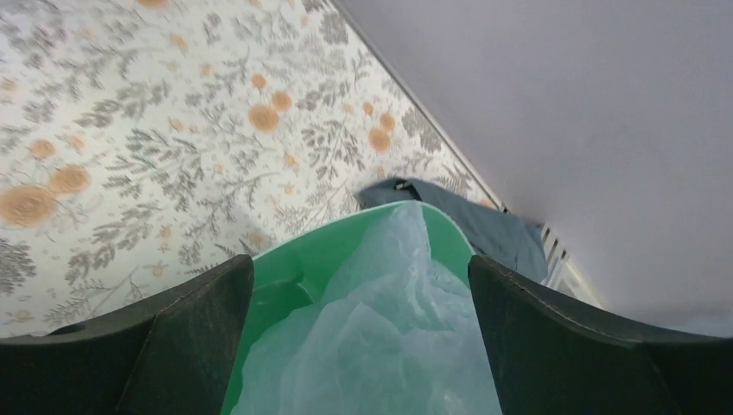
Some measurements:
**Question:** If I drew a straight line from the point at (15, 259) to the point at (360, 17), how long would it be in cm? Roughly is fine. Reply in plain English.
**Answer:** About 57 centimeters, straight-line.

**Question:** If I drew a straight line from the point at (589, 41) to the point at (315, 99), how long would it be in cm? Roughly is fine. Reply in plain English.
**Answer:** About 39 centimeters, straight-line.

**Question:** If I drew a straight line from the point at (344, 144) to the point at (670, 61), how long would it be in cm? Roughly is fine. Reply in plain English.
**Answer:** About 44 centimeters, straight-line.

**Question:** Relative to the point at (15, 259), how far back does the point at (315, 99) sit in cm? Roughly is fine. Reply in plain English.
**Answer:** I'd say 21 centimeters.

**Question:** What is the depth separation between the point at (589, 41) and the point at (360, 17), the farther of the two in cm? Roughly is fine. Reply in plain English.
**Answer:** My estimate is 13 centimeters.

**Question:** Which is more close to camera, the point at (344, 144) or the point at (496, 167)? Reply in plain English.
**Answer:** Closer: the point at (344, 144)

